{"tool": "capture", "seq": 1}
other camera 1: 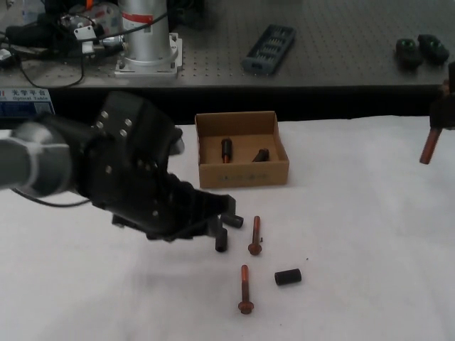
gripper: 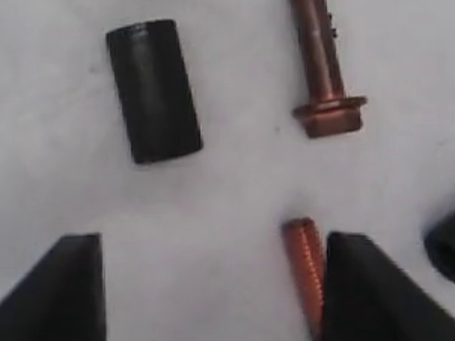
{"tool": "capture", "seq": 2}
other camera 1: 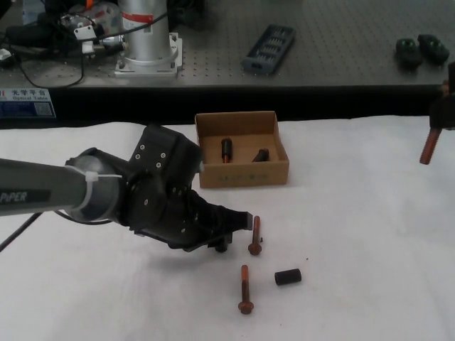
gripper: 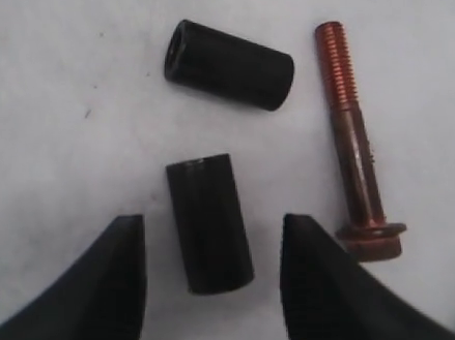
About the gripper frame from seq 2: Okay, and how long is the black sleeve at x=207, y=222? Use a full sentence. The span of the black sleeve at x=207, y=222 along its longest direction is 3.3 cm.
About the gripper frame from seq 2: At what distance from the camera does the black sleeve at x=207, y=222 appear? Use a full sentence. As far as I can tell, the black sleeve at x=207, y=222 is 12.7 cm from the camera.
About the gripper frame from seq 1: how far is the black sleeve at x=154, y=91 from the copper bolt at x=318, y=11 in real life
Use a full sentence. The black sleeve at x=154, y=91 lies at a distance from the copper bolt at x=318, y=11 of about 5.2 cm.
